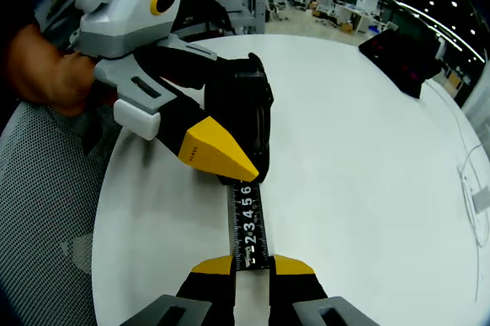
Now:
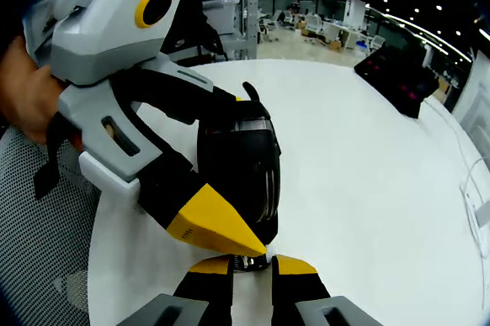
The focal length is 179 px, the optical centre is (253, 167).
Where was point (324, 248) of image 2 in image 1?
[315, 196]
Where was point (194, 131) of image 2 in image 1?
[201, 93]
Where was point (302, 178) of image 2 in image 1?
[298, 133]
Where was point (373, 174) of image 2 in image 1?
[366, 137]
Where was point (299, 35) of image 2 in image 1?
[310, 16]
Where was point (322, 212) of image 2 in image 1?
[315, 163]
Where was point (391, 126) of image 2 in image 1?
[389, 100]
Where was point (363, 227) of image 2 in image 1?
[354, 182]
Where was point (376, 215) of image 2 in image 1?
[368, 174]
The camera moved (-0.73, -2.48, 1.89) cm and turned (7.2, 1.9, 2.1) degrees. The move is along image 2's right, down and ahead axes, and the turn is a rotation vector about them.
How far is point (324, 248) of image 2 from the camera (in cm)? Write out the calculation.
Same point in image 1: (315, 196)
Lens distortion: too large to triangulate
Estimated depth ≈ 12.8 cm
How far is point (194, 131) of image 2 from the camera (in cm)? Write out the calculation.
Same point in image 1: (201, 93)
Lens distortion: too large to triangulate
Estimated depth ≈ 21.8 cm
